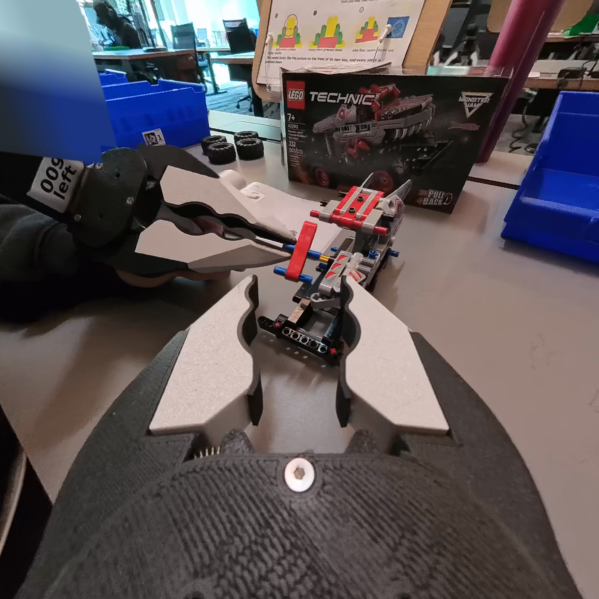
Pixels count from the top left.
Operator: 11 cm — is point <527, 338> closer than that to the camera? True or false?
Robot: false
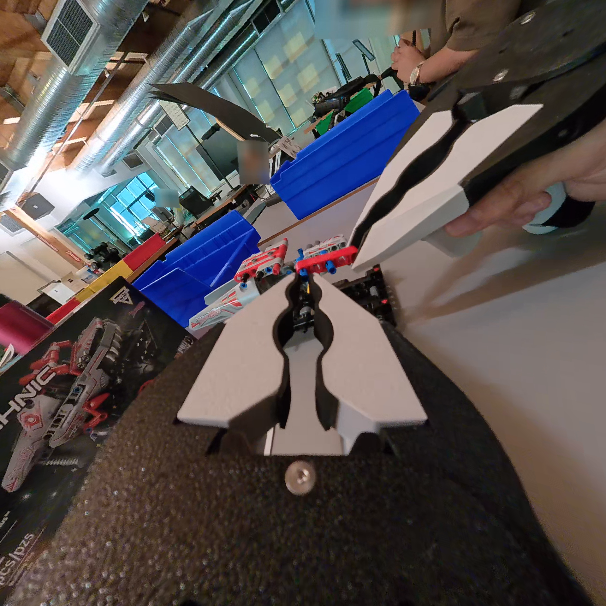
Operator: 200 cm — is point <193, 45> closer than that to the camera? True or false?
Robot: false
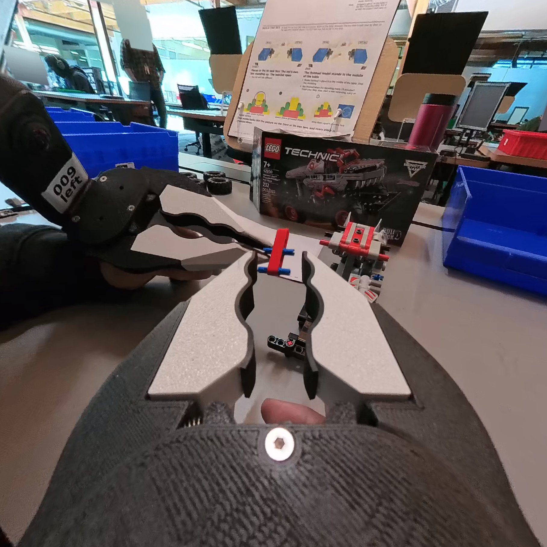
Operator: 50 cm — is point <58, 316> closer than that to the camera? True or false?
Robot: true
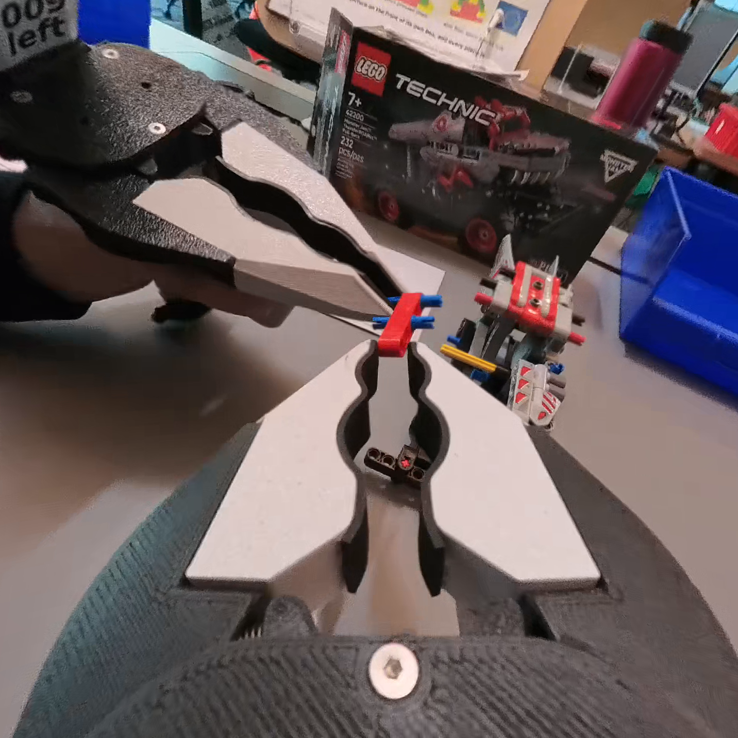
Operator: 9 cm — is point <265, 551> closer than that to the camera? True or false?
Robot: true
